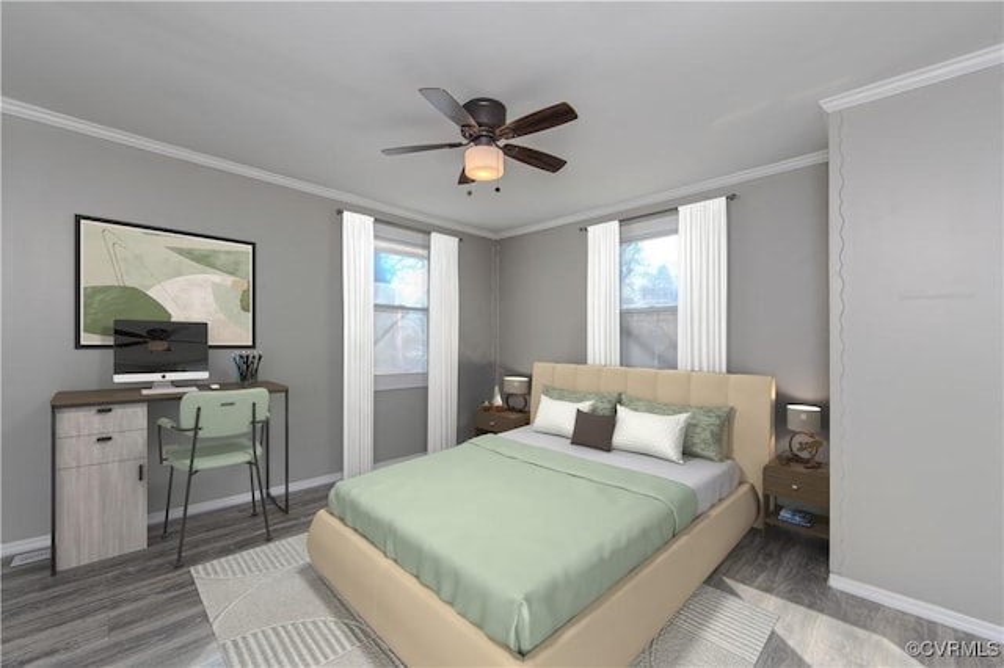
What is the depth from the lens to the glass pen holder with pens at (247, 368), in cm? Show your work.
Opposite edges: (247, 351), (247, 382)
Real size across the view ≈ 24.8 cm
Size in the image = 382 - 351 = 31 px
Focal length ≈ 420 px
Distance = focal length × real size / size in the image = 420 × 24.8 / 31 = 336.0 cm
